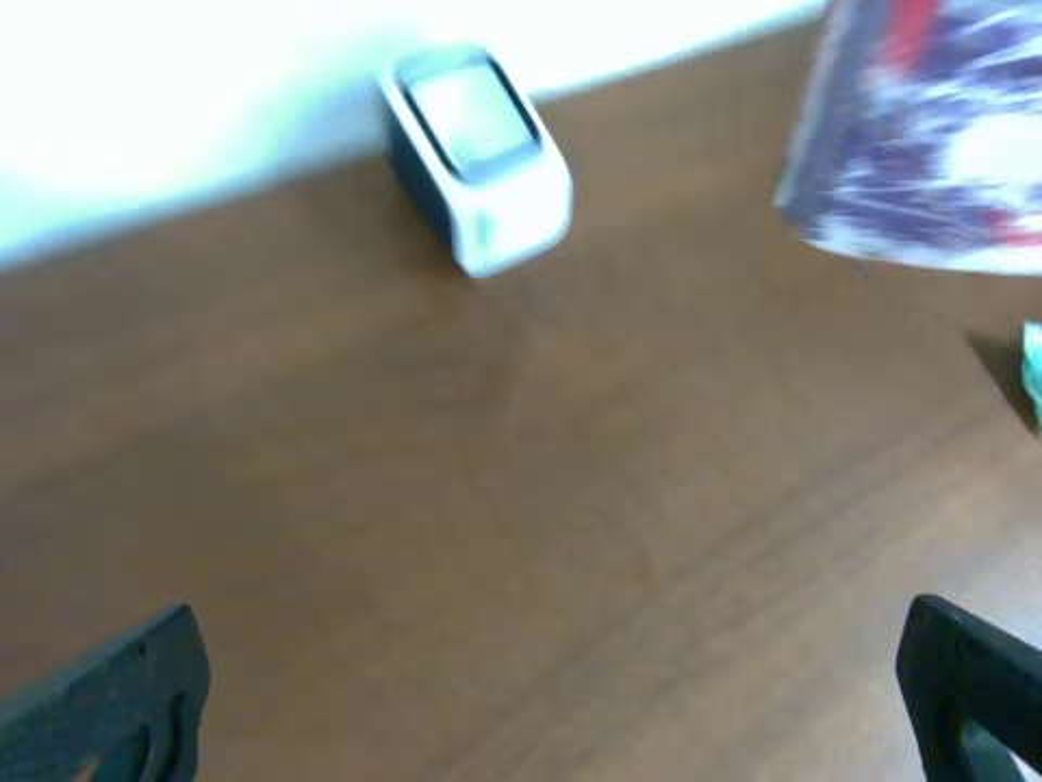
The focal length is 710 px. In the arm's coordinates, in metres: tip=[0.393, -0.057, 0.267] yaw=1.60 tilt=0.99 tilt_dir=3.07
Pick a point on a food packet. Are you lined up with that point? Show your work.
Food packet: at (1017, 127)
Spot straight below the gripper: (466, 758)
Offset right in the image ≈ 0.163 m
Offset up in the image ≈ 0.180 m
Image right, in the arm's axes = (cos(yaw), sin(yaw)) = (cos(1.60), sin(1.60)) = (-0.029, 1.000)
Image up, in the arm's axes = (-sin(yaw), cos(yaw)) = (-1.000, -0.029)
Move = offset right × image right + offset up × image up = 0.163 × (-0.029, 1.000) + 0.180 × (-1.000, -0.029) = (-0.185, 0.158) m
Goal = tip + move = (0.393, -0.057) + (-0.185, 0.158) = (0.208, 0.101) m
Distance to move = √((-0.185)² + 0.158²) = 0.243 m
Lined up (within 0.02 m)? 0.243 ≥ 0.02, so no
